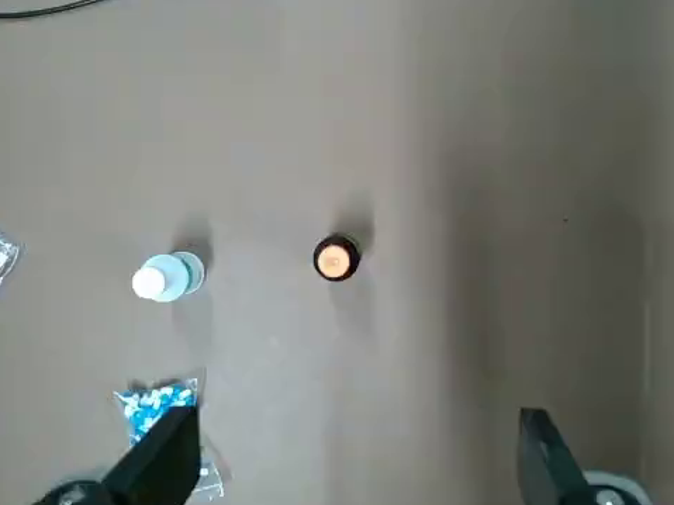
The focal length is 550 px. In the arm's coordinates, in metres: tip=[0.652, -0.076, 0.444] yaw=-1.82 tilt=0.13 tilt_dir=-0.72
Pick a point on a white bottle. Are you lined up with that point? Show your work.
White bottle: at (168, 277)
Where the gripper would land: (365, 282)
Offset right in the image ≈ -0.183 m
Offset up in the image ≈ 0.014 m
Image right, in the arm's axes = (cos(yaw), sin(yaw)) = (cos(-1.82), sin(-1.82)) = (-0.247, -0.969)
Image up, in the arm's axes = (-sin(yaw), cos(yaw)) = (0.969, -0.247)
Move = offset right × image right + offset up × image up = -0.183 × (-0.247, -0.969) + 0.014 × (0.969, -0.247) = (0.059, 0.174) m
Goal = tip + move = (0.652, -0.076) + (0.059, 0.174) = (0.711, 0.098) m
Distance to move = √(0.059² + 0.174²) = 0.184 m
Lined up (within 0.02 m)? 0.184 ≥ 0.02, so no
